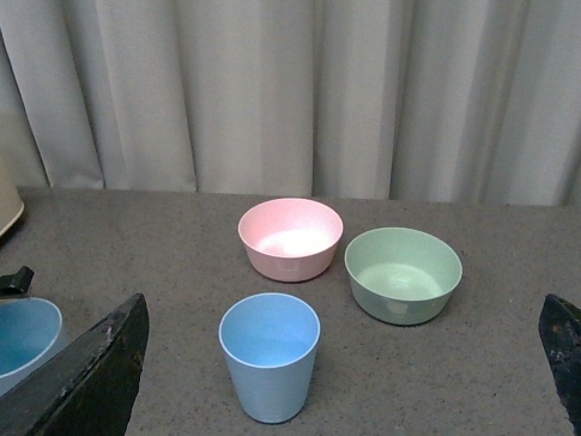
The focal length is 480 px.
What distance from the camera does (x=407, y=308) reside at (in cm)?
45.2

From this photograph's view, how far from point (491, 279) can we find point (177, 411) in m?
0.36

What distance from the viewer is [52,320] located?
38.5 centimetres

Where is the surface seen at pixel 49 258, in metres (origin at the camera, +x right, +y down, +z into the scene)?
(-0.292, 0.048, 0.581)

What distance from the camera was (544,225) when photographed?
635 millimetres

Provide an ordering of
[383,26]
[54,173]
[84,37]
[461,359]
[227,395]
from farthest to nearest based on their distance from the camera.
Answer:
[54,173]
[84,37]
[383,26]
[461,359]
[227,395]

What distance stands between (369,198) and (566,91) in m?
0.29

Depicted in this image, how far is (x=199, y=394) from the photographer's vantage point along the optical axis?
1.364 ft

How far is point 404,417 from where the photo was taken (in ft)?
1.30

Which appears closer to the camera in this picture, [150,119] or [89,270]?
[89,270]

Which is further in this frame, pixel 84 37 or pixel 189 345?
pixel 84 37

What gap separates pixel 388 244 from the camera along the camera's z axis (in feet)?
1.79

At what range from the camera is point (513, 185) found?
0.70 meters

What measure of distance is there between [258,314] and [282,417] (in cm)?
8.3

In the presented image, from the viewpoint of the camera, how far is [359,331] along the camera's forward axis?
0.48 m

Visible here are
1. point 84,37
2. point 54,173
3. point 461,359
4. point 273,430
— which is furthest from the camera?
point 54,173

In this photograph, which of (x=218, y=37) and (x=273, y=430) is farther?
(x=218, y=37)

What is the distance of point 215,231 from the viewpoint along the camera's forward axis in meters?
0.62

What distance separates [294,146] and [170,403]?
37.2 cm

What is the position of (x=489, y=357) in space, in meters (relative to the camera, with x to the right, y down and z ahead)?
(0.186, 0.130, 0.447)

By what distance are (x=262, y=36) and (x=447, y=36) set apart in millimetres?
234

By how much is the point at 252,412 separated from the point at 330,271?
208mm

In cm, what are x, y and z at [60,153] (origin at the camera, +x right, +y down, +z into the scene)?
(-33.4, -9.3, 68.9)
